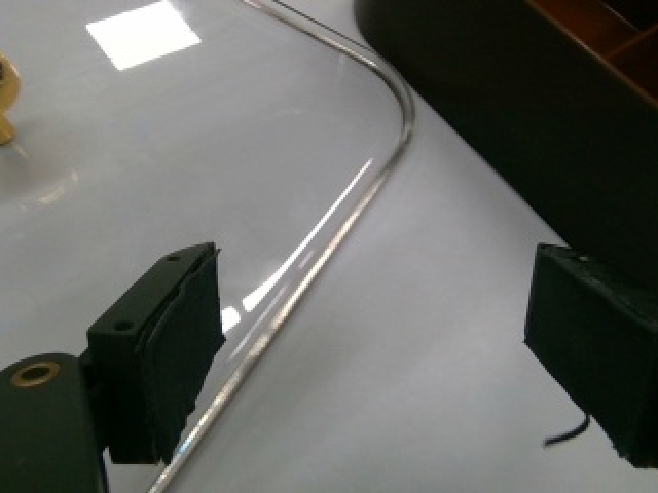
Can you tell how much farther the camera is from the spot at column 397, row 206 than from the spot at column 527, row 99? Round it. Roughly 0.02 meters farther from the camera.
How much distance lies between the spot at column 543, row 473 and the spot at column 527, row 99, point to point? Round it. Around 0.12 meters.
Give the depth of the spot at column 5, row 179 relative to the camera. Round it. 0.17 meters.
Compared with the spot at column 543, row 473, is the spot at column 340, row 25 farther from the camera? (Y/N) Y
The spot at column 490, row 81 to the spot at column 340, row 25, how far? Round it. I'd say 0.09 meters.
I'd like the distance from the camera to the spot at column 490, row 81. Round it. Around 0.16 meters.
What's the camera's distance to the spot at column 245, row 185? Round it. Its depth is about 0.17 meters.
